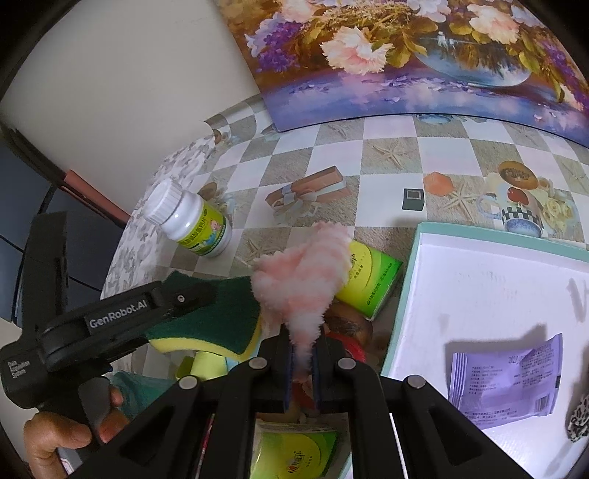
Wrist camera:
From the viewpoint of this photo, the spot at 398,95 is 21.3 cm away.
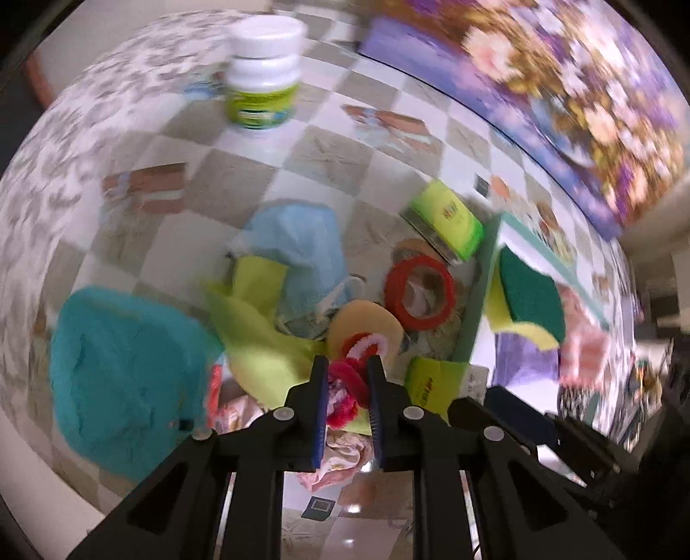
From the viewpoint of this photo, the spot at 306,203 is 19.2 cm away.
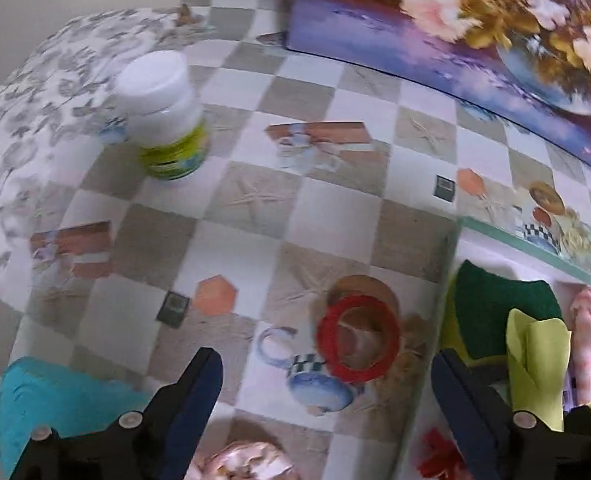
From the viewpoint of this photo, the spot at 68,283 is 22.6 cm away.
